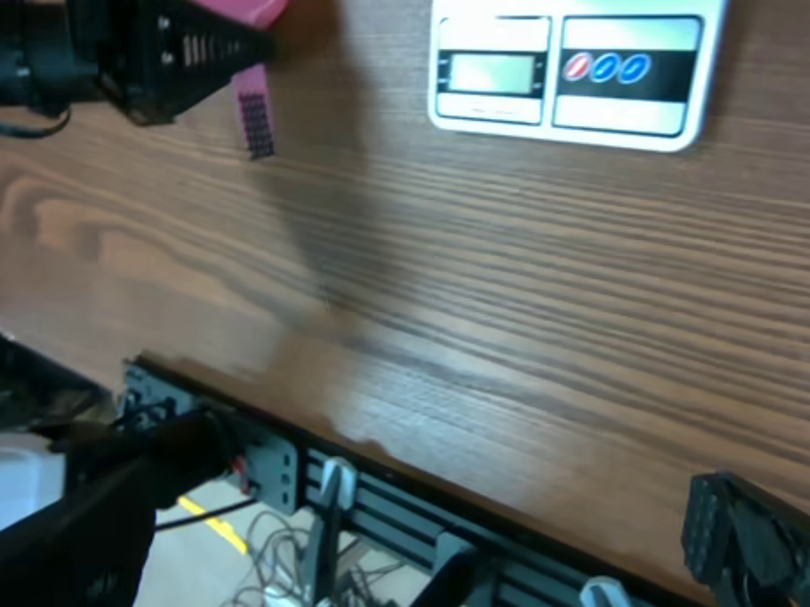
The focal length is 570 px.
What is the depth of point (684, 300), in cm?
30.3
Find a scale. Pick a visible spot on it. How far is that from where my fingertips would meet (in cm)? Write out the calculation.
Where the fingertips would meet: pixel (427, 499), depth: about 9.5 cm
Scale: pixel (572, 55), depth: about 29.2 cm
Forward = object depth - fingertip depth = 29.2 - 9.5 = 19.7 cm
Right of the fingertips: about 7.4 cm
Down from the fingertips: about -15.6 cm
Distance = sqrt(forward^2 + right^2 + down^2) = sqrt(19.7^2 + 7.4^2 + (-15.6)^2) = 26.2 cm
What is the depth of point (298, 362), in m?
0.462
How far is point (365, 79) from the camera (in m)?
0.382
